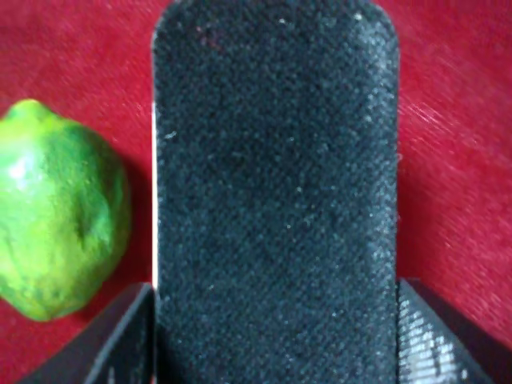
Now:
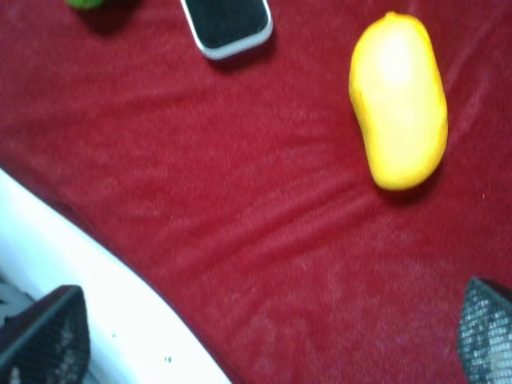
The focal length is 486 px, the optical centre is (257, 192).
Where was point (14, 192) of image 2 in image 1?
out of view
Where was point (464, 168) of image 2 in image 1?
out of view
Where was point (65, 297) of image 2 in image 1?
on the gripper
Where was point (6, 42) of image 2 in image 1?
out of view
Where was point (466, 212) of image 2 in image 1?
out of view
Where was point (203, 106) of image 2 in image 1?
out of view
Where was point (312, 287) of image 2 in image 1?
out of view
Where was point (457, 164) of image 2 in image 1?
out of view
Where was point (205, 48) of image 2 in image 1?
out of view
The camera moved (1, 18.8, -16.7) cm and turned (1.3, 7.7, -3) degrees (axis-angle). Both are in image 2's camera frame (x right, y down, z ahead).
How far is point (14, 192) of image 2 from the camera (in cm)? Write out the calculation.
In image 1: out of view, so can't triangulate
Estimated depth ≈ 55.5 cm
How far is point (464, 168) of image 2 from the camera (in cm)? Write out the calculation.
In image 1: out of view, so can't triangulate
Estimated depth ≈ 37.5 cm
